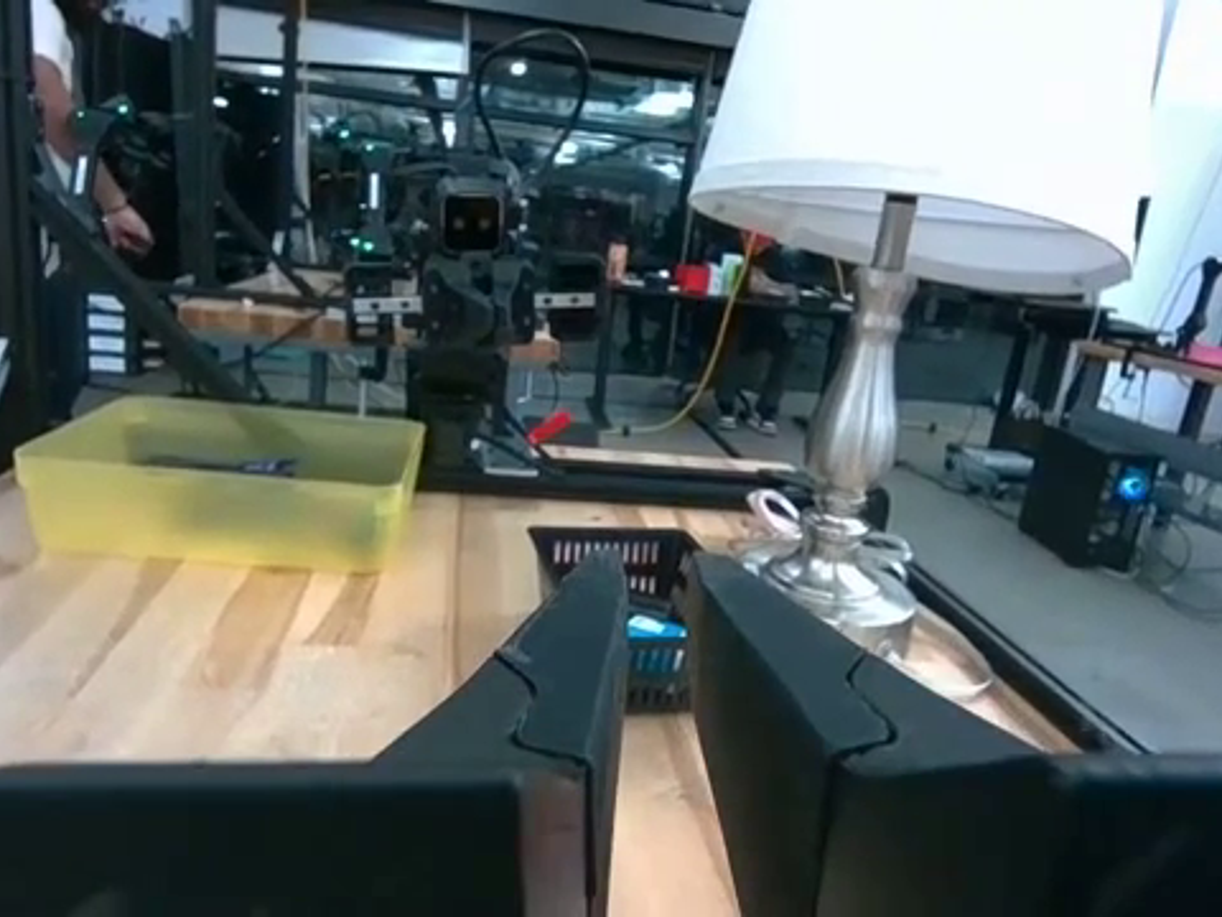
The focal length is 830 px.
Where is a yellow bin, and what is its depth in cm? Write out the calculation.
Pixel: (118, 500)
Opposite edges: (15, 467), (411, 497)
Span in pixels = sqrt((411 - 15)^2 + (497 - 467)^2) = 397 px
Actual span ≈ 25.0 cm
Depth = focal length * actual span / span in pixels = 830 * 25.0 / 397 = 52.3 cm
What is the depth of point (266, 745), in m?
0.39
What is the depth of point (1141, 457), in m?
3.00
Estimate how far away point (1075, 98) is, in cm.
39.2
